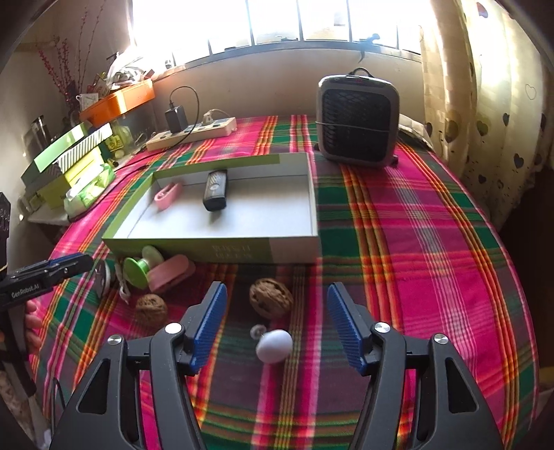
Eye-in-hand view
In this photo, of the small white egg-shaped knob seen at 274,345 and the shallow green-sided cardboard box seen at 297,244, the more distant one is the shallow green-sided cardboard box.
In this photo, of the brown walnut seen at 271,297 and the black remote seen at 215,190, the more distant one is the black remote.
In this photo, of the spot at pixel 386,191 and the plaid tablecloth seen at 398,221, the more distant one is the spot at pixel 386,191.
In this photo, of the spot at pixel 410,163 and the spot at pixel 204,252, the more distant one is the spot at pixel 410,163.
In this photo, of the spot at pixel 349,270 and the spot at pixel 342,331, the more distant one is the spot at pixel 349,270.
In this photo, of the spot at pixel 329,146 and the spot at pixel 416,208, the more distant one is the spot at pixel 329,146.
